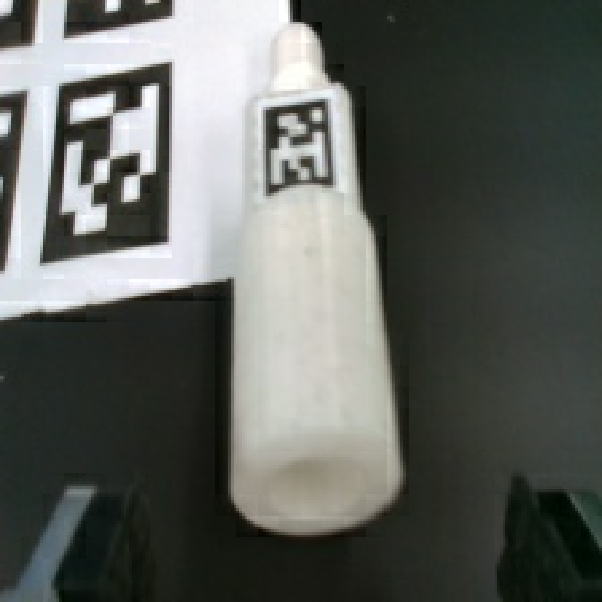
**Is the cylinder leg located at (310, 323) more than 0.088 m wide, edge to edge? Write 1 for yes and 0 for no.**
0

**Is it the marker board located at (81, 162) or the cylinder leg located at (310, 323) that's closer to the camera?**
cylinder leg

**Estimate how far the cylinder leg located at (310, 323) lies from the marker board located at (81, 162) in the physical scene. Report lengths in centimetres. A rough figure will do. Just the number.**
12

